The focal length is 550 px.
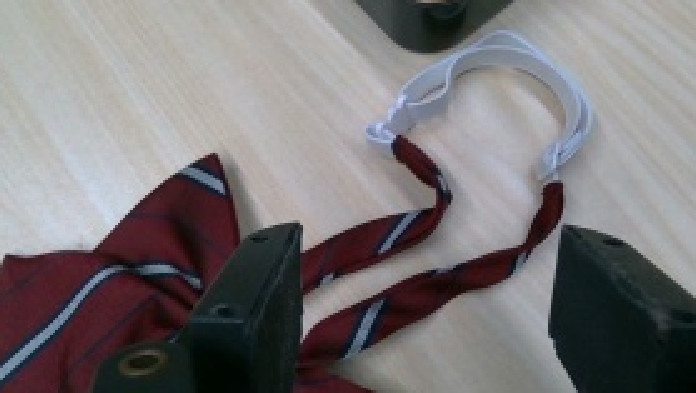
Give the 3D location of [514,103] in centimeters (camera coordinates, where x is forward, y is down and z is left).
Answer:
(19.7, -3.4, -6.1)

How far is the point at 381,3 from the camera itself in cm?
19.0

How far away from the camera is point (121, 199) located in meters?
0.200

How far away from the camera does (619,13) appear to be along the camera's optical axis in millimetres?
203

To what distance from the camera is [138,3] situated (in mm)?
222

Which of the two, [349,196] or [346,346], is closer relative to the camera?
[346,346]

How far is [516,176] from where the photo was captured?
0.620ft

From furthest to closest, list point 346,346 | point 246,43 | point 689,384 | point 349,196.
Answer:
point 246,43, point 349,196, point 346,346, point 689,384

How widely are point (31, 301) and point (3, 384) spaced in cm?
2.6

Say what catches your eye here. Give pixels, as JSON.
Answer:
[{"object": "striped bow tie", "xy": [158, 299]}]

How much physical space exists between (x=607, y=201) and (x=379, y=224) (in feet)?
0.260

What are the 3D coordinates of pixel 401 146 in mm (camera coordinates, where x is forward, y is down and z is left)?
(185, -17, -18)

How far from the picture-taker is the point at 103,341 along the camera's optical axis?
0.564ft

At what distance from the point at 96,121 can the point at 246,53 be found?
0.202 feet

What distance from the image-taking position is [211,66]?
211 mm

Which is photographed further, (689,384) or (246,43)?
(246,43)

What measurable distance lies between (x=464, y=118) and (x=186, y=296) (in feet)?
0.372

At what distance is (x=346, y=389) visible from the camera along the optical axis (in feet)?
0.521
